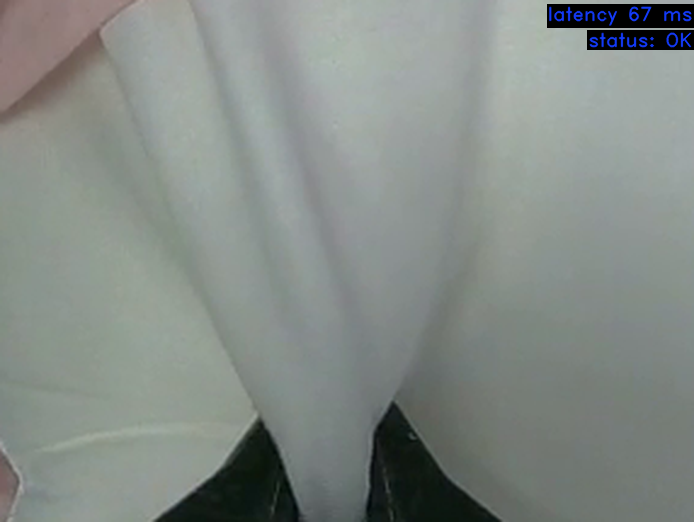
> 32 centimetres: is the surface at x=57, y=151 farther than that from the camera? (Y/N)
N
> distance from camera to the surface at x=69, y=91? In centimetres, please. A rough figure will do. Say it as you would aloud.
eighteen centimetres
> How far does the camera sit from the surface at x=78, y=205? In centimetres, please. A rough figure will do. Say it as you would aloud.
eighteen centimetres
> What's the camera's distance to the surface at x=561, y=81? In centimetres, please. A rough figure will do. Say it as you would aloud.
eighteen centimetres
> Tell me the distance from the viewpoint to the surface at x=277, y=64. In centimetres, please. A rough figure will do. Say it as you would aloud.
sixteen centimetres
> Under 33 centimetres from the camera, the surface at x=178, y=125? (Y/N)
Y
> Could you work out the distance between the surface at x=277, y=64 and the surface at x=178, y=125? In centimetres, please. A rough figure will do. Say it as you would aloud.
two centimetres
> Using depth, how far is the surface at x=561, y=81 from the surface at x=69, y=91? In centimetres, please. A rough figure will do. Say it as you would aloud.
nine centimetres
